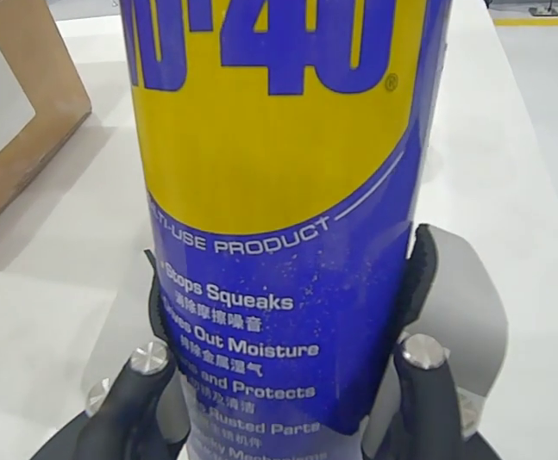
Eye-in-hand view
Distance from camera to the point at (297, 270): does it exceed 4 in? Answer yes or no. No
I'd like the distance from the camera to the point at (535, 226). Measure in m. 0.212 m
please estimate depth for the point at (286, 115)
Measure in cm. 6.5 cm
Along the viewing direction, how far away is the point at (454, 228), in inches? 8.6 in
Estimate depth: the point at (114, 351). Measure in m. 0.090 m
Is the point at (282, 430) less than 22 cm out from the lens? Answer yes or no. Yes
